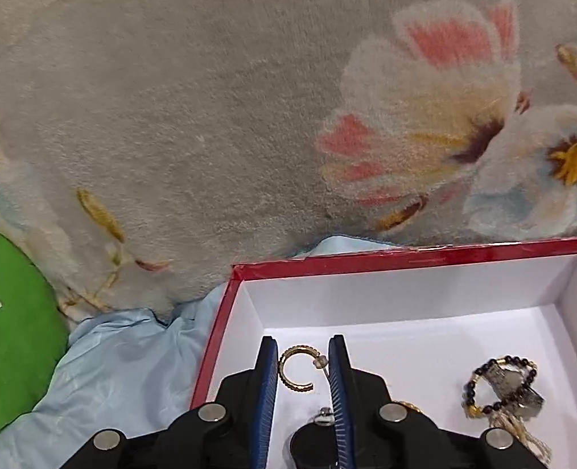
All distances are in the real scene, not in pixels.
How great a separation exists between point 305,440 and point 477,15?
1.114 feet

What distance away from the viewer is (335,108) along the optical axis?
249 mm

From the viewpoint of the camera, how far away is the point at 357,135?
26.5 centimetres

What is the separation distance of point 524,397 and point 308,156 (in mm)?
268

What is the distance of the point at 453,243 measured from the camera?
14.02 inches

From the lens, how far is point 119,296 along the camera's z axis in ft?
1.284

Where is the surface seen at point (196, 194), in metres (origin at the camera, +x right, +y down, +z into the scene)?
(-0.082, -0.036, 0.303)

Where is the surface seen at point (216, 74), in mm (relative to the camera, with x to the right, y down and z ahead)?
(-52, -116, 231)

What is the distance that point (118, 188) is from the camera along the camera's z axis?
290 mm

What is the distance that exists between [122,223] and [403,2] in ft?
1.004

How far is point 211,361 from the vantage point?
23.4 centimetres

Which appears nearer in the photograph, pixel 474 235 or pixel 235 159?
pixel 235 159

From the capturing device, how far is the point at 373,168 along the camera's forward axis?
28.6 cm

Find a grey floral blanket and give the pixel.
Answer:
[200, 73]

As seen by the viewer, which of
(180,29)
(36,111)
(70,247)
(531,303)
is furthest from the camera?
(70,247)

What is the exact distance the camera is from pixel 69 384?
32.6 centimetres

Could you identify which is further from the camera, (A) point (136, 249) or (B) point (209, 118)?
(A) point (136, 249)

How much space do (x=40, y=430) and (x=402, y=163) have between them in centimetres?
47.7

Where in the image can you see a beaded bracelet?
(501, 386)
